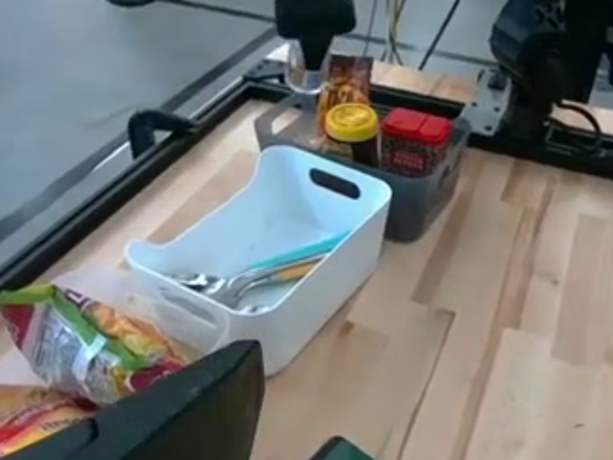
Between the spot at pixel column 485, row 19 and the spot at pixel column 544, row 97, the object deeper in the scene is the spot at pixel column 485, row 19.
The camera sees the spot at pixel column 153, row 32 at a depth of 130.0 in.
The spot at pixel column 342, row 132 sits 22.4 in from the camera.
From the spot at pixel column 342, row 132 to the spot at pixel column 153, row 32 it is 117.4 in.
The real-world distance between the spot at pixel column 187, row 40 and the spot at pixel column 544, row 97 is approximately 110.0 in.
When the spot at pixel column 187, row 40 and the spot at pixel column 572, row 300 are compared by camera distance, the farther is the spot at pixel column 187, row 40.
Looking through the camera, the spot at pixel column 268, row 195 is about 23.9 in away.
